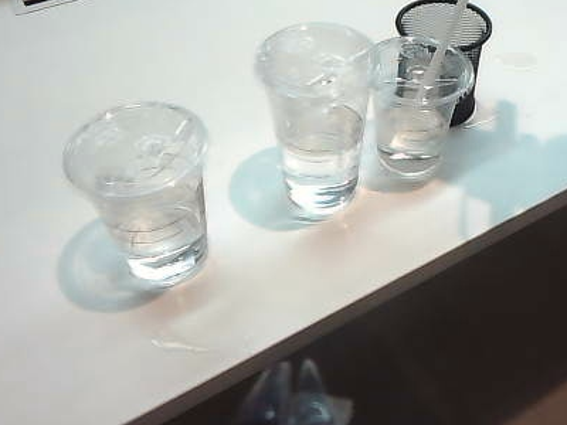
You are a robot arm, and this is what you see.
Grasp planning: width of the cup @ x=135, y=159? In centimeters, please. around 8.1 cm
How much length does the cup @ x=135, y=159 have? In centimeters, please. around 13.5 cm
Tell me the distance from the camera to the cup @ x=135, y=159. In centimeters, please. around 44.3 cm
